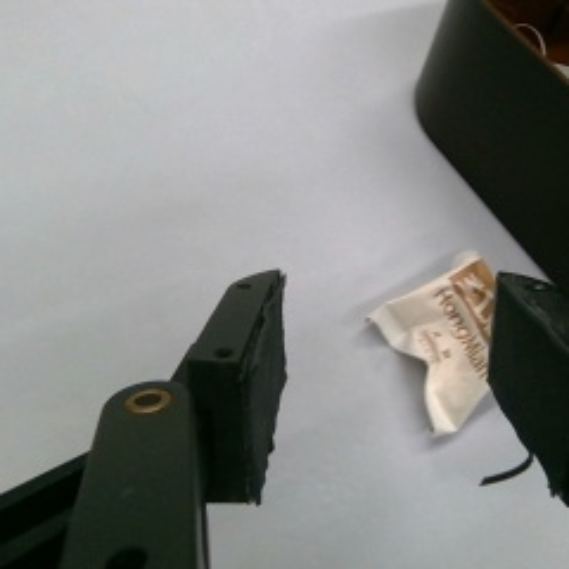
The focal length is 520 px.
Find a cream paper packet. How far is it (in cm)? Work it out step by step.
Location: (432, 323)
Endpoints: (424, 286), (485, 391)
Span in pixels = sqrt((485 - 424)^2 + (391 - 286)^2) = 121 px
Physical span ≈ 3.9 cm
Depth = focal length * physical span / span in pixels = 520 * 3.9 / 121 = 16.8 cm
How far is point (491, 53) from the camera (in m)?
0.176
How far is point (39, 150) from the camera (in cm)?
18.4
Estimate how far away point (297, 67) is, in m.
0.231
